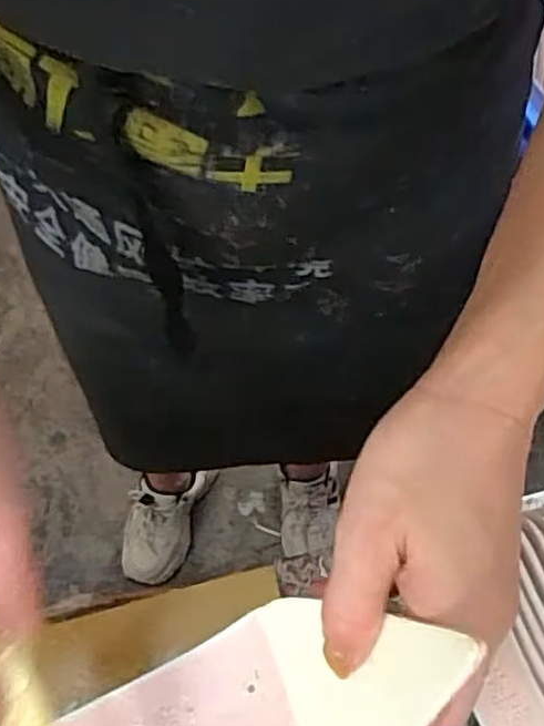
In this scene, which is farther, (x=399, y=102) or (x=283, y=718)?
(x=399, y=102)

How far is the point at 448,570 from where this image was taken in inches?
7.99

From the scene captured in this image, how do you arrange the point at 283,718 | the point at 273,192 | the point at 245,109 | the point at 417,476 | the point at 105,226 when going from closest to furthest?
the point at 417,476, the point at 283,718, the point at 245,109, the point at 273,192, the point at 105,226

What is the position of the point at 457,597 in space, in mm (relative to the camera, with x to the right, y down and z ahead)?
(56, 70, 203)

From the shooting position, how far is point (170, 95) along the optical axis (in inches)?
12.94

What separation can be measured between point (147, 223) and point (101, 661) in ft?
0.779

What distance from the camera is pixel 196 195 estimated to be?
37.8 centimetres

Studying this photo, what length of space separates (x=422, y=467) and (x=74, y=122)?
0.240 m

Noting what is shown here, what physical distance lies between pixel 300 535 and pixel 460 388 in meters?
0.925

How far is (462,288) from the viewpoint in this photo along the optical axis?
0.526 m

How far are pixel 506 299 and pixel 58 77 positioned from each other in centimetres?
22.7

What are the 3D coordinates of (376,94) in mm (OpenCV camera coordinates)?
(47, -117, 321)

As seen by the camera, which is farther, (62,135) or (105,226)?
(105,226)

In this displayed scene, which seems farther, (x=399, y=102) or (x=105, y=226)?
(x=105, y=226)

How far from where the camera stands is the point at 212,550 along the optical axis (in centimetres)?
116.6

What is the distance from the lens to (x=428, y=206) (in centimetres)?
42.6

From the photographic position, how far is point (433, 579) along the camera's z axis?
20.4 cm

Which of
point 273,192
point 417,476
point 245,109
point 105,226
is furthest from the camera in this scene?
point 105,226

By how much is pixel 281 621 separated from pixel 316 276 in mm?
239

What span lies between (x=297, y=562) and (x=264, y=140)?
260 millimetres

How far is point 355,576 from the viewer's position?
8.43 inches

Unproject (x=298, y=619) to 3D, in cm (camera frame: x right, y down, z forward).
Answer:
(1.1, 9.9, 26.8)

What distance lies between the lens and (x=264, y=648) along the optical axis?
0.292 metres
